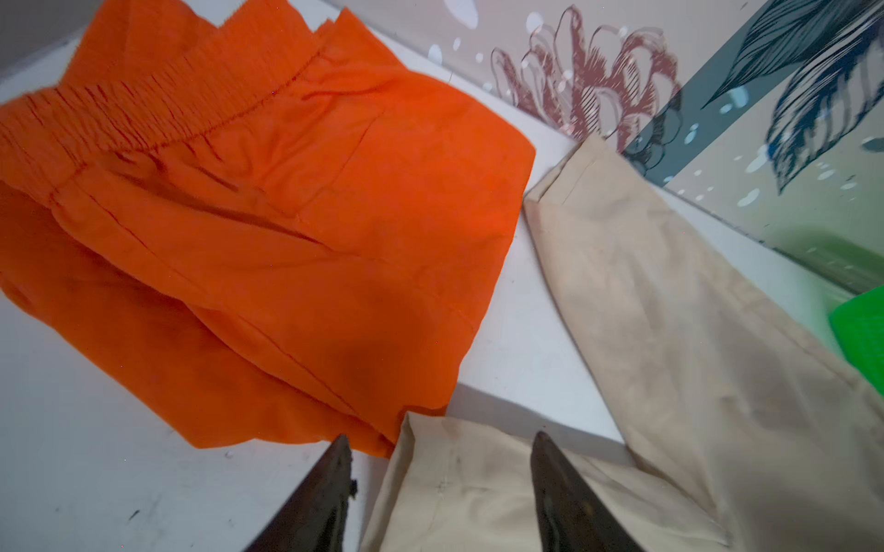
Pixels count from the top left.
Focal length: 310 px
sideways and vertical correction to aim the gripper at the beige shorts at <479, 482>?
A. 21 mm left, 72 mm up
B. 21 mm right, 72 mm down
C. 21 mm right, 72 mm up
D. 21 mm left, 72 mm down
Answer: B. 21 mm right, 72 mm down
With 20 mm more along my pointing direction, would I still be short of the beige shorts at <479, 482>?
A. No
B. Yes
Answer: B. Yes
